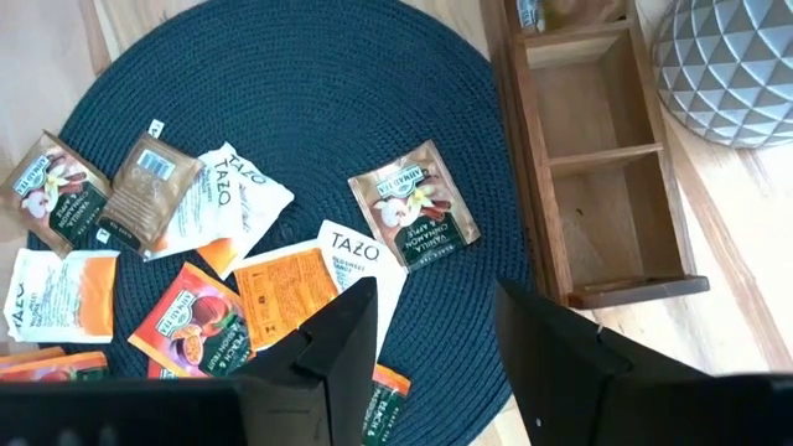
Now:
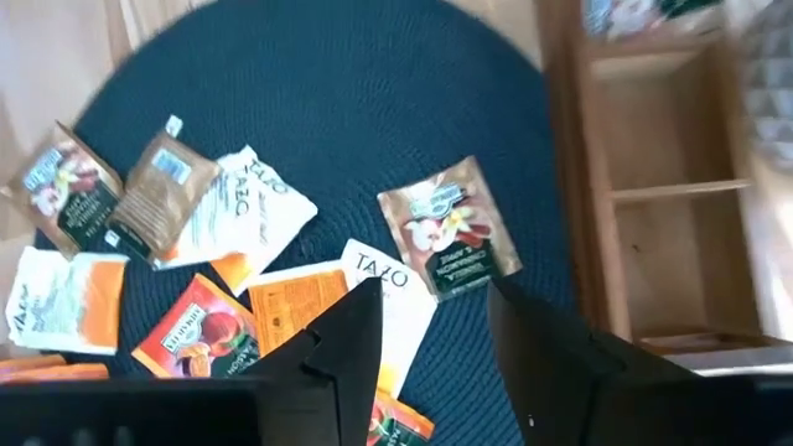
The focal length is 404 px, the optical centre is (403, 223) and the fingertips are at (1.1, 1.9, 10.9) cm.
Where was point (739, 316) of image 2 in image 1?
[665, 262]
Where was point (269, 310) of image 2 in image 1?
[254, 289]
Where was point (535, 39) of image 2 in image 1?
[481, 32]
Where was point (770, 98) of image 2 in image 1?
[682, 73]
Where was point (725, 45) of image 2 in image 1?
[638, 30]
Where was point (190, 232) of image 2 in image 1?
[177, 223]
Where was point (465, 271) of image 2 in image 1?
[430, 243]
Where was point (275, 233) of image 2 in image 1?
[256, 220]
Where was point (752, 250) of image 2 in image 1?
[674, 203]
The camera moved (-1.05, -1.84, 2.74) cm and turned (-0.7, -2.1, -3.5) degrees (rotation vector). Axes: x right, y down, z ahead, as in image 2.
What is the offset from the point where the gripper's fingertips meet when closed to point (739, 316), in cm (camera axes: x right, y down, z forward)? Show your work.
Match in image 1: (665, 262)
Lens distortion: small
Corrected for the turn = (665, 262) rotated by (0.7, 2.1, 3.5) degrees = (683, 275)
Parallax in x = 683 - 739 = -56 px
Pixels from centre = 683 - 403 = 280 px
Depth = (focal length * move right - pixels from centre * move ahead) / parallax = (404 * (-1.05) - 280 * 2.74) / (-56) = (-424.2 - 767.2) / (-56) = -1191.4 / (-56) = 21.3 cm
Right of the camera ≈ 17.9 cm
Down from the camera ≈ 5.0 cm
Offset = (right, down, depth) - fingertips = (17.9, 5.0, 21.3) - (1.1, 1.9, 10.9) = (16.8, 3.1, 10.4) cm
Between the fingers? no
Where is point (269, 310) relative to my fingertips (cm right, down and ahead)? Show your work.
Match in image 1: (254, 289)
Lens distortion: small
Corrected for the turn = (254, 289) rotated by (0.7, 2.1, 3.5) degrees = (267, 275)
Parallax in y = 275 - 310 = -35 px
Pixels from centre = 275 - 223 = 52 px
Depth = (focal length * move down - pixels from centre * move ahead) / parallax = (404 * (-1.84) - 52 * 2.74) / (-35) = (-743.36 - 142.48) / (-35) = -885.84 / (-35) = 25.3 cm
Right of the camera = (x - centre x) * depth / focal length = (269 - 403) * 25.3 / 404 = -8.4 cm
Down from the camera = (y - centre y) * depth / focal length = (310 - 223) * 25.3 / 404 = 5.4 cm
Offset = (right, down, depth) - fingertips = (-8.4, 5.4, 25.3) - (1.1, 1.9, 10.9) = (-9.5, 3.5, 14.4) cm
Between the fingers? no
